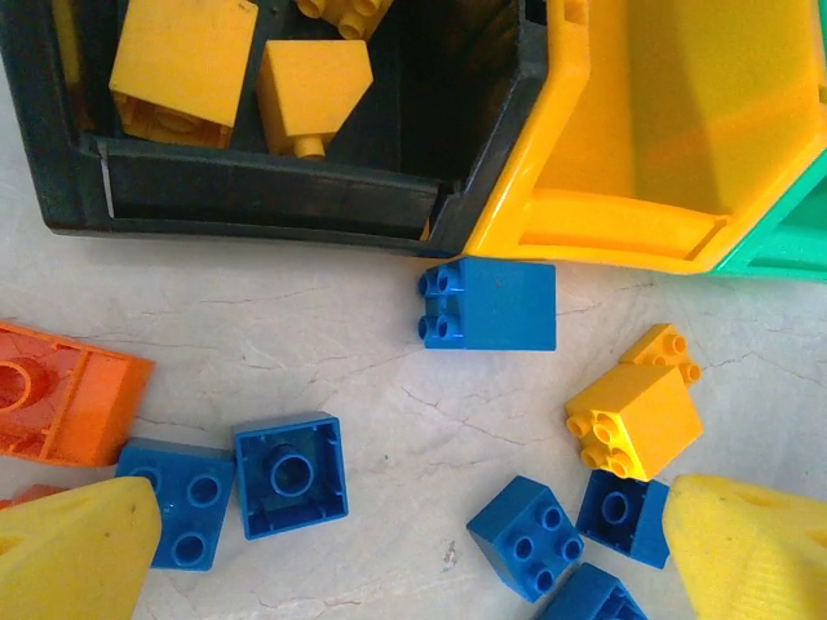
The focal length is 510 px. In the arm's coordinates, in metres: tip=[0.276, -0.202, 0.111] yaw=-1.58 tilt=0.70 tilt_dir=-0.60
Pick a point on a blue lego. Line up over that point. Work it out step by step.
Blue lego: pixel (291, 464)
Where the gripper would land: (308, 447)
Offset right in the picture ≈ -0.005 m
Offset up in the picture ≈ -0.005 m
Picture right, in the arm's axes = (cos(yaw), sin(yaw)) = (cos(-1.58), sin(-1.58)) = (-0.009, -1.000)
Picture up, in the arm's axes = (-sin(yaw), cos(yaw)) = (1.000, -0.009)
Move = offset right × picture right + offset up × picture up = -0.005 × (-0.009, -1.000) + (-0.005) × (1.000, -0.009) = (-0.005, 0.005) m
Goal = tip + move = (0.276, -0.202) + (-0.005, 0.005) = (0.271, -0.197) m
Distance to move = √((-0.005)² + 0.005²) = 0.007 m
Lined up already (within 0.02 m)? 0.007 < 0.02, so yes
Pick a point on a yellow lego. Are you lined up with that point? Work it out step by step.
Yellow lego: pixel (182, 57)
Where the gripper would land: (308, 447)
Offset right in the picture ≈ -0.041 m
Offset up in the picture ≈ 0.110 m
Picture right, in the arm's axes = (cos(yaw), sin(yaw)) = (cos(-1.58), sin(-1.58)) = (-0.009, -1.000)
Picture up, in the arm's axes = (-sin(yaw), cos(yaw)) = (1.000, -0.009)
Move = offset right × picture right + offset up × picture up = -0.041 × (-0.009, -1.000) + 0.110 × (1.000, -0.009) = (0.110, 0.040) m
Goal = tip + move = (0.276, -0.202) + (0.110, 0.040) = (0.386, -0.162) m
Distance to move = √(0.110² + 0.040²) = 0.117 m
Lined up (within 0.02 m)? 0.117 ≥ 0.02, so no
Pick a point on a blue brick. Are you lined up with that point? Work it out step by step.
Blue brick: pixel (523, 532)
Where the gripper would land: (308, 447)
Offset right in the picture ≈ 0.080 m
Offset up in the picture ≈ -0.036 m
Picture right, in the arm's axes = (cos(yaw), sin(yaw)) = (cos(-1.58), sin(-1.58)) = (-0.009, -1.000)
Picture up, in the arm's axes = (-sin(yaw), cos(yaw)) = (1.000, -0.009)
Move = offset right × picture right + offset up × picture up = 0.080 × (-0.009, -1.000) + (-0.036) × (1.000, -0.009) = (-0.037, -0.080) m
Goal = tip + move = (0.276, -0.202) + (-0.037, -0.080) = (0.239, -0.282) m
Distance to move = √((-0.037)² + (-0.080)²) = 0.088 m
Lined up (within 0.02 m)? 0.088 ≥ 0.02, so no
